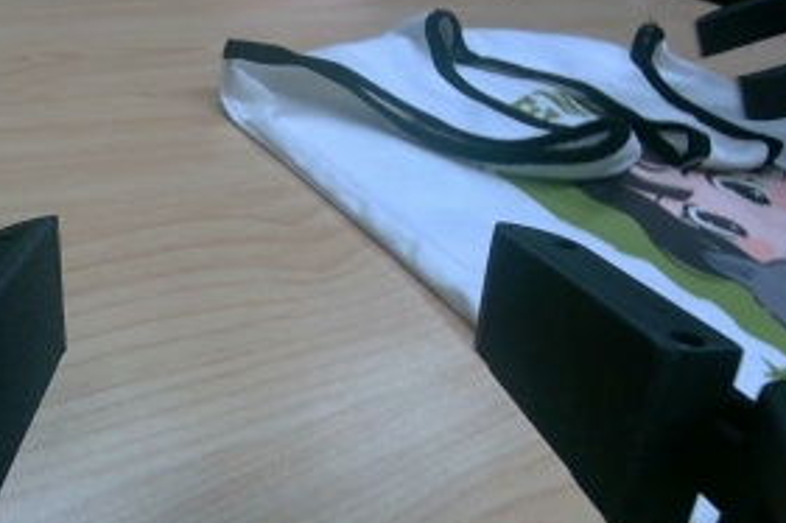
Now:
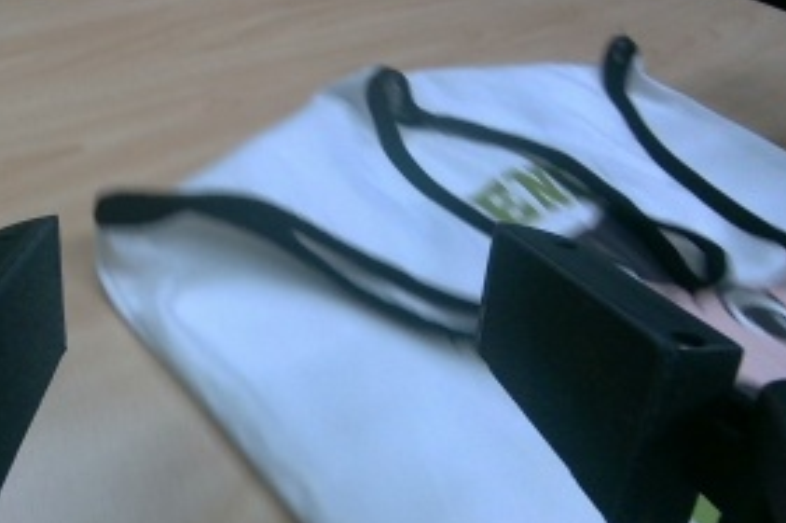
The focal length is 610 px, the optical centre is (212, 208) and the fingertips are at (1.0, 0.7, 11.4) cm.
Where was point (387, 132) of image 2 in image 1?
[441, 58]
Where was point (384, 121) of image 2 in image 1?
[439, 50]
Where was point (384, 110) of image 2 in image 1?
[440, 45]
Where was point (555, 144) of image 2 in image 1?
[578, 78]
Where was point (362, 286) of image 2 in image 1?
[411, 123]
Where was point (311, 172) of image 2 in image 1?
[379, 66]
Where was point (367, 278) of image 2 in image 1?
[415, 120]
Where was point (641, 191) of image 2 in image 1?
[647, 109]
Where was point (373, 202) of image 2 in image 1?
[425, 90]
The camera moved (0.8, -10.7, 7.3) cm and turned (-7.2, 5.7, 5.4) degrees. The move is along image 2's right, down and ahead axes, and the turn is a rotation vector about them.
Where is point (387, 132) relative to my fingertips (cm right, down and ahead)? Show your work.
Match in image 1: (441, 58)
Lens distortion: small
Corrected for the turn = (441, 58) rotated by (7.2, -5.7, -5.4) degrees = (363, -39)
Shift in y = -39 - 132 = -171 px
Pixels from centre = -39 - 208 = -247 px
Depth = (focal length · move down - pixels from centre · move ahead) / shift = (610 · (-10.7) - (-247) · 7.3) / (-171) = (-6527 - (-1803.1)) / (-171) = -4723.9 / (-171) = 27.6 cm
Right of the camera = (x - centre x) · depth / focal length = (387 - 212) · 27.6 / 610 = 7.9 cm
Down from the camera = (y - centre y) · depth / focal length = (132 - 208) · 27.6 / 610 = -3.4 cm
Offset = (right, down, depth) - fingertips = (7.9, -3.4, 27.6) - (1.0, 0.7, 11.4) = (6.9, -4.1, 16.2) cm
Would the fingertips close on that exact spot? no
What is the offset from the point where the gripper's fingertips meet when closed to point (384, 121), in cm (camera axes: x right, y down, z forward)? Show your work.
Match in image 1: (439, 50)
Lens distortion: small
Corrected for the turn = (439, 50) rotated by (7.2, -5.7, -5.4) degrees = (361, -47)
Shift in y = -47 - 121 = -168 px
Pixels from centre = -47 - 208 = -255 px
Depth = (focal length · move down - pixels from centre · move ahead) / shift = (610 · (-10.7) - (-255) · 7.3) / (-168) = (-6527 - (-1861.5)) / (-168) = -4665.5 / (-168) = 27.8 cm
Right of the camera = (x - centre x) · depth / focal length = (384 - 212) · 27.8 / 610 = 7.8 cm
Down from the camera = (y - centre y) · depth / focal length = (121 - 208) · 27.8 / 610 = -4.0 cm
Offset = (right, down, depth) - fingertips = (7.8, -4.0, 27.8) - (1.0, 0.7, 11.4) = (6.8, -4.7, 16.4) cm
Would the fingertips close on that exact spot? no
